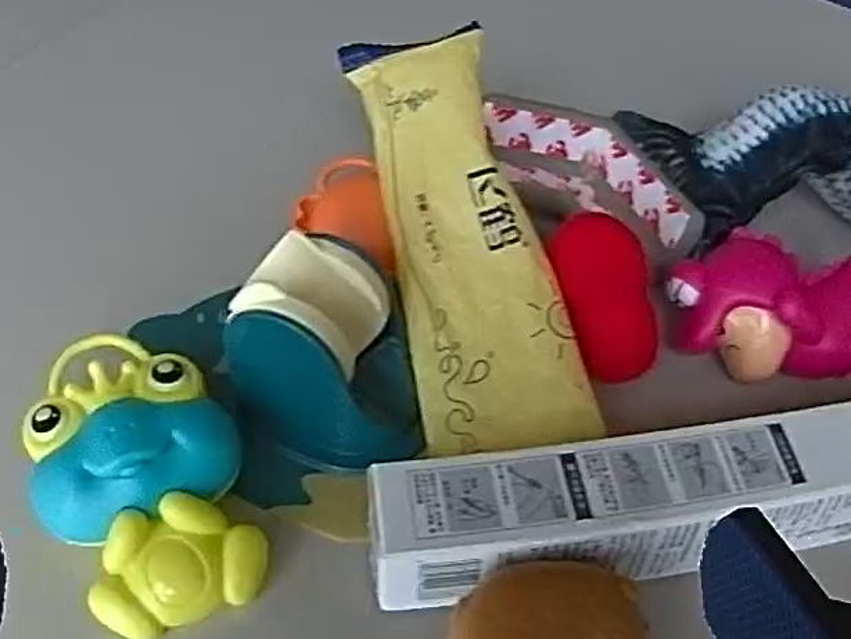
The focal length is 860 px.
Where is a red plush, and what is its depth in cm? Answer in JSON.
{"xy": [611, 291], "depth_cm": 22.6}
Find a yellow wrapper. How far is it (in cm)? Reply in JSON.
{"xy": [477, 250], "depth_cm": 23.4}
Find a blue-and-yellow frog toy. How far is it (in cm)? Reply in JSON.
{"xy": [132, 460], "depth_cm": 19.7}
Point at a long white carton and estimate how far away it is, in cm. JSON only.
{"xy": [631, 502], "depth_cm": 18.5}
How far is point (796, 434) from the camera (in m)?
0.20
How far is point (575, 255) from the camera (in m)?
0.23
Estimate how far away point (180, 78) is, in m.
0.38
